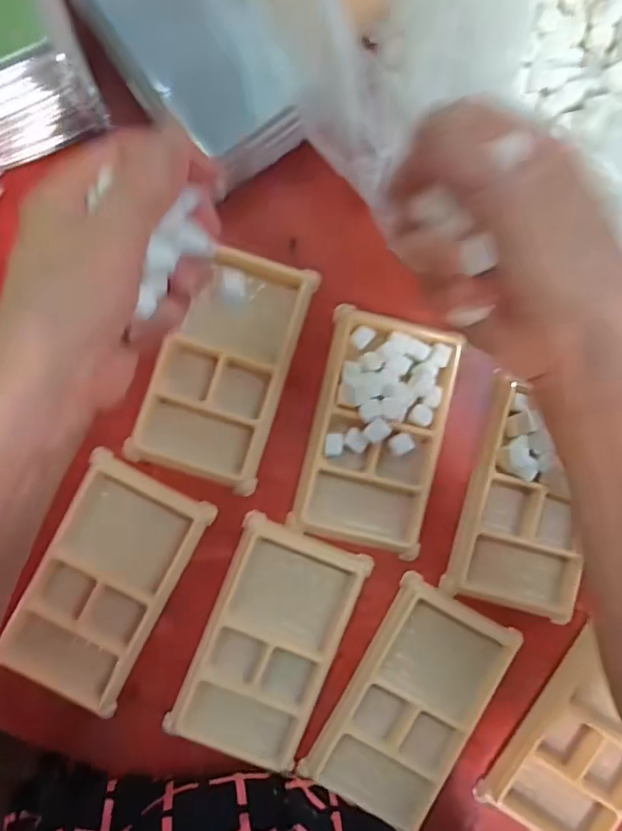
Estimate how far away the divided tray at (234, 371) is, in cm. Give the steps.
Edge pixels: (256, 255), (187, 473)
True span ≈ 13.4 cm
Span in the image = √((256 - 187)² + (473 - 255)²) = 229 px
Focal length ≈ 550 px
Distance from the camera = focal length × true span / span in the image = 550 × 13.4 / 229 = 32.2 cm
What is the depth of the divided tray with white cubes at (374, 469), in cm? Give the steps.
Edge pixels: (401, 321), (350, 544)
True span ≈ 13.4 cm
Span in the image = √((401 - 350)² + (544 - 321)²) = 229 px
Distance from the camera = focal length × true span / span in the image = 550 × 13.4 / 229 = 32.2 cm
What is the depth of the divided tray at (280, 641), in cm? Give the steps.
Edge pixels: (310, 538), (224, 754)
True span ≈ 13.8 cm
Span in the image = √((310 - 224)² + (754 - 538)²) = 232 px
Distance from the camera = focal length × true span / span in the image = 550 × 13.8 / 232 = 32.7 cm
